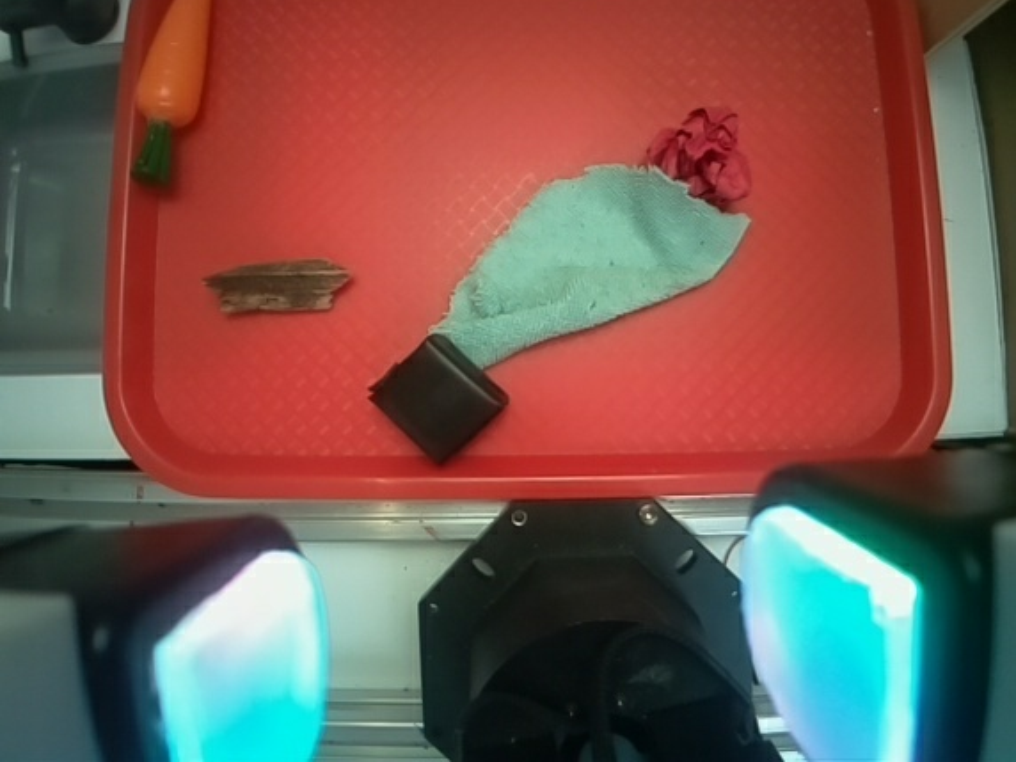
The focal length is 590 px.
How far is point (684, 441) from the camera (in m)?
0.282
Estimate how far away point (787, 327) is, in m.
0.287
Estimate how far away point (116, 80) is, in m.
0.296
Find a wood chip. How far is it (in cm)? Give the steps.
Location: (274, 286)
Edges: (214, 289), (345, 283)
Size in pixels = √((345 - 214)² + (289 - 283)²) = 131 px
Actual size ≈ 6.3 cm
Depth = focal length × actual size / size in pixels = 590 × 6.3 / 131 = 28.4 cm
